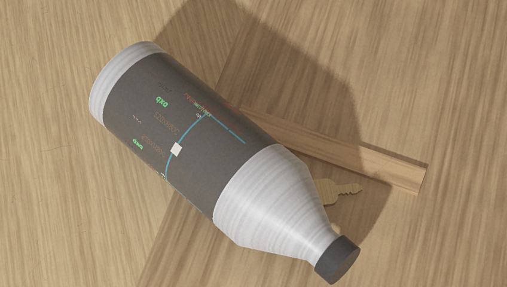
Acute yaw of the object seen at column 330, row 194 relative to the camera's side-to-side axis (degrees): 8
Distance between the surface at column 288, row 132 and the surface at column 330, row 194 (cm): 6
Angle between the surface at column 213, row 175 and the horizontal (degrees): 40
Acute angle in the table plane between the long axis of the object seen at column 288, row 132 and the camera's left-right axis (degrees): 22
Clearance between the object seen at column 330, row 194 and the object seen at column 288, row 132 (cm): 1
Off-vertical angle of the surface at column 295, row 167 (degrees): 50
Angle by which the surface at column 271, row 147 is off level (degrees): 31
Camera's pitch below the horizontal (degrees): 56
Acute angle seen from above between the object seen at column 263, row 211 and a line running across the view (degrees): 44
